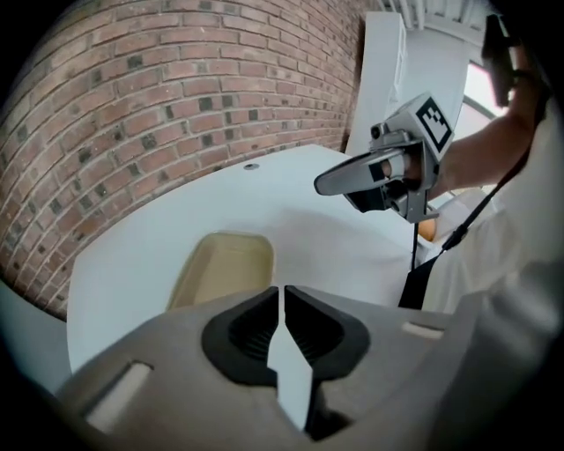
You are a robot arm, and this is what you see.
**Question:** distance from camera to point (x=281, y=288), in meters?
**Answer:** About 0.183 meters.

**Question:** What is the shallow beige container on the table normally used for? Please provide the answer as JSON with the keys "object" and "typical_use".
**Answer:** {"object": "tray", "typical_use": "holding or carrying items"}

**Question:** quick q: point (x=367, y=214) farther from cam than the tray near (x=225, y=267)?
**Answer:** Yes.

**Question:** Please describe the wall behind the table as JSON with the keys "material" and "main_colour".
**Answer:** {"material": "brick", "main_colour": "reddish-brown"}

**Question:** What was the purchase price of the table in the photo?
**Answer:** The price of the table cannot be determined from the photo.

